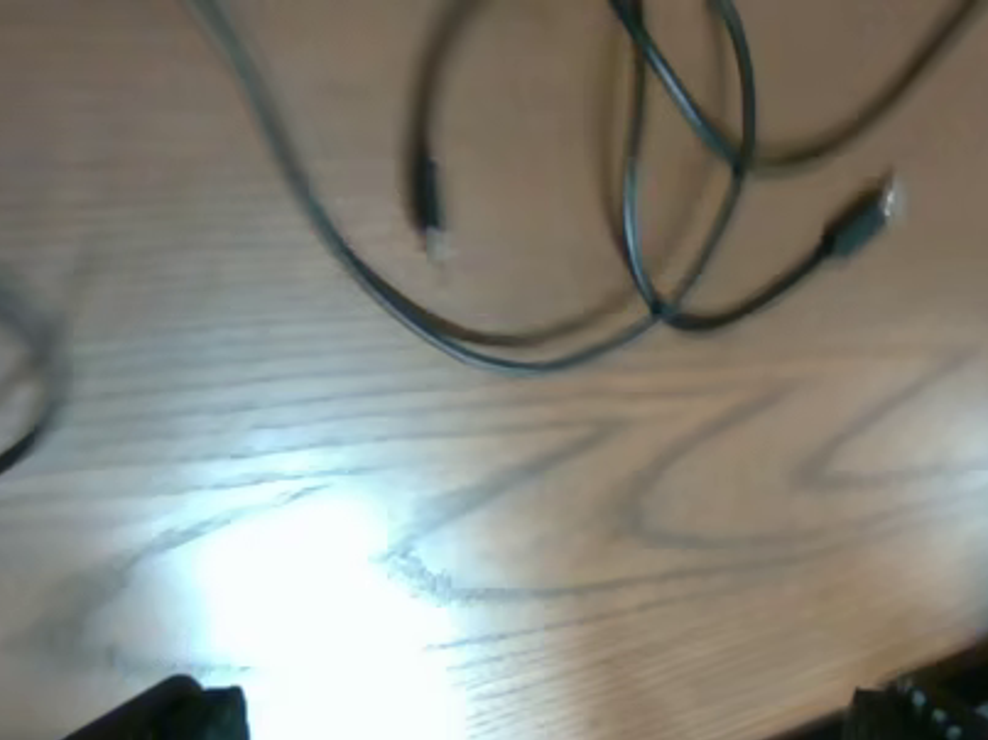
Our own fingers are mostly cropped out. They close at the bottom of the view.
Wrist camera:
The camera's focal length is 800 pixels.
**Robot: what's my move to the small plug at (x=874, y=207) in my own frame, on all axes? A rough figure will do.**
Right 13 cm / up 2 cm / forward 26 cm.

